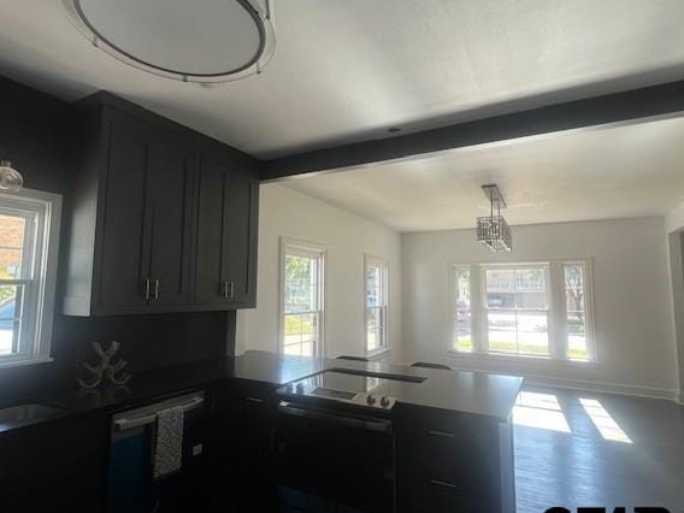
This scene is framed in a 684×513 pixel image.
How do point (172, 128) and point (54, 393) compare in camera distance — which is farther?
point (172, 128)

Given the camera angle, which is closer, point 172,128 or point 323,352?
point 172,128

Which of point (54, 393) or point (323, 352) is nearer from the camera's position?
point (54, 393)

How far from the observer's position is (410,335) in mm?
7354

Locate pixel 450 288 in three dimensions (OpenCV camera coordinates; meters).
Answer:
(1.95, 0.57, 7.06)

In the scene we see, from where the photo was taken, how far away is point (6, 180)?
193 centimetres

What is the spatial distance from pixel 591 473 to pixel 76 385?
12.7 ft

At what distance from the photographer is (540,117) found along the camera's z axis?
2.41 metres

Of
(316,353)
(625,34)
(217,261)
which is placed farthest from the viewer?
(316,353)

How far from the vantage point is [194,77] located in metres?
1.32

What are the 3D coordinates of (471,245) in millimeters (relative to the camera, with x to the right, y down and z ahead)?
(2270, -203, 6912)

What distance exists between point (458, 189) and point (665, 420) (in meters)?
3.62

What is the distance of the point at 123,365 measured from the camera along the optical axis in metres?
2.48

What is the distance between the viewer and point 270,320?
3.95m

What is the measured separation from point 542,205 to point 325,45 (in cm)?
413

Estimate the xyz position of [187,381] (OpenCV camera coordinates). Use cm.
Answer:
(-96, 77, 246)

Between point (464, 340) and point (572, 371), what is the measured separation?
1.69m

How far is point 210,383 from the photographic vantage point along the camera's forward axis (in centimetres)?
252

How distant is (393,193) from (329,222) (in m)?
0.95

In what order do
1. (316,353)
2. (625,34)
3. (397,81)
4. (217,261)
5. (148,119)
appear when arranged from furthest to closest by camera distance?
(316,353) → (217,261) → (148,119) → (397,81) → (625,34)

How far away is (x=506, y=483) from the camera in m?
1.87

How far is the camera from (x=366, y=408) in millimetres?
2045

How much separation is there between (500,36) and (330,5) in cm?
77
